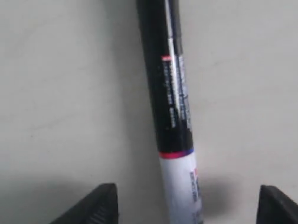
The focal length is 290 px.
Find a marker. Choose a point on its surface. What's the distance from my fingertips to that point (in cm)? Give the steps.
Where the fingertips would meet: pixel (191, 206), depth ≈ 12.0 cm
Marker: pixel (177, 148), depth ≈ 11.1 cm
Ahead = object depth - fingertip depth = 11.1 - 12.0 = -0.9 cm
Right of the fingertips ≈ -0.6 cm
Down from the fingertips ≈ -2.4 cm
Total distance = sqrt(ahead^2 + right^2 + down^2) = sqrt((-0.9)^2 + (-0.6)^2 + (-2.4)^2) = 2.6 cm
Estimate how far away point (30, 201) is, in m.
0.14
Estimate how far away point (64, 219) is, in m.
0.09
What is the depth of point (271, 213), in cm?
10.3
